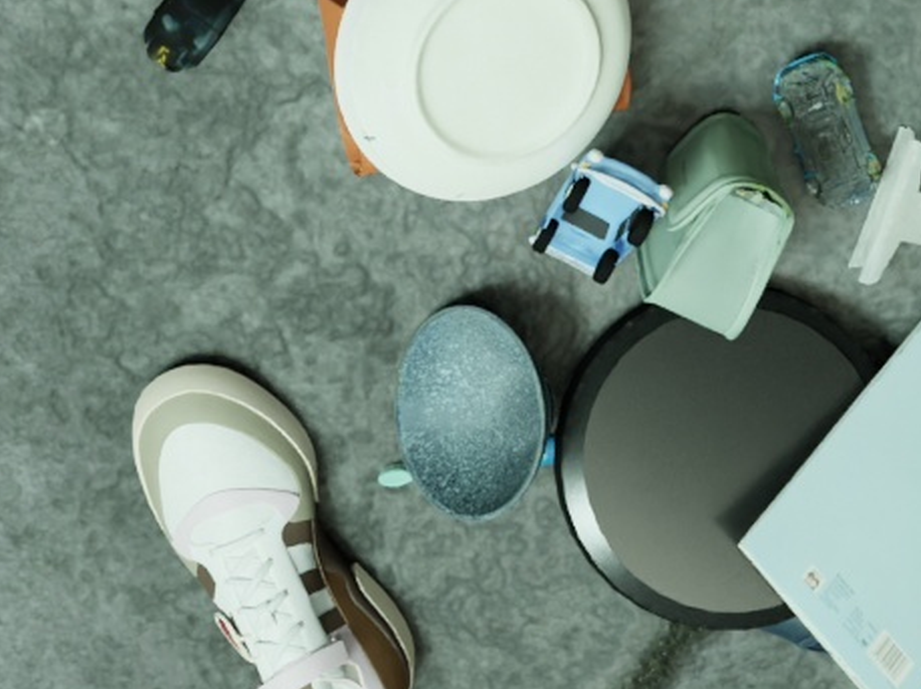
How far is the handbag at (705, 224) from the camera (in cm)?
112.4
